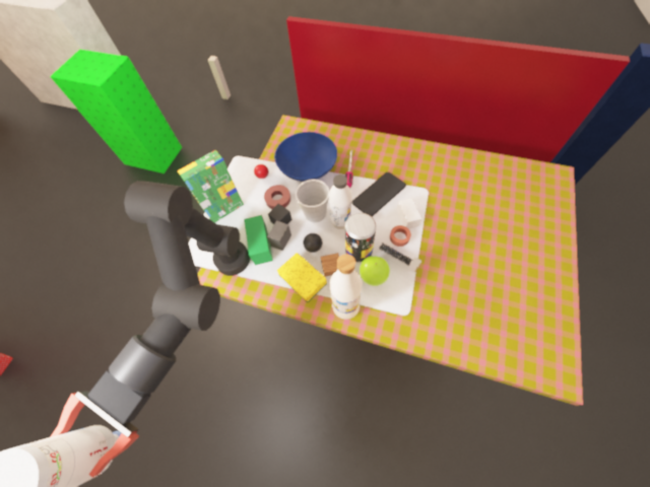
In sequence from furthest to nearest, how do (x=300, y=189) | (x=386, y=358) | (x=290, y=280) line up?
(x=386, y=358)
(x=300, y=189)
(x=290, y=280)

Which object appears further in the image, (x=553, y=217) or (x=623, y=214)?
(x=623, y=214)

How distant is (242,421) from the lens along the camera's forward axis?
1478mm

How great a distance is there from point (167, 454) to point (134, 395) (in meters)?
1.302

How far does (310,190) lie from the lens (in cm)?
83.5

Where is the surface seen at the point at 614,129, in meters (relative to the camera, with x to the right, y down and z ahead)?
(1.307, -0.515, 1.485)

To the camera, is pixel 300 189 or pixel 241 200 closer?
pixel 300 189

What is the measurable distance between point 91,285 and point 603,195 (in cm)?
299.6

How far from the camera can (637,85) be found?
4.302 feet

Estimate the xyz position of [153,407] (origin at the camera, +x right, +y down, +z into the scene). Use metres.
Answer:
(-0.793, 0.760, 1.526)

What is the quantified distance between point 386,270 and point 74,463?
0.579m

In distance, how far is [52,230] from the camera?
204.1 cm

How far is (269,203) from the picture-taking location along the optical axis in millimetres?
870

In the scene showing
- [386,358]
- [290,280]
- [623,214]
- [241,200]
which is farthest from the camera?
[623,214]

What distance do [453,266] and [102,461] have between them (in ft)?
2.373

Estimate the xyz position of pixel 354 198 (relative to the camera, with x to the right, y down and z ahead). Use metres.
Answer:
(0.080, -0.120, 0.876)

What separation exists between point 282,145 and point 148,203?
52.8 cm

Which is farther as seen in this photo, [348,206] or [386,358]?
[386,358]

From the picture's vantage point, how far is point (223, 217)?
0.878m

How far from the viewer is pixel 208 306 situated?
48.0 centimetres

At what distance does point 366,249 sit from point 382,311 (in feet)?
0.477

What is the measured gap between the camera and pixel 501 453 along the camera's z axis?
4.490 feet

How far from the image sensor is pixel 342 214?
78.2 centimetres
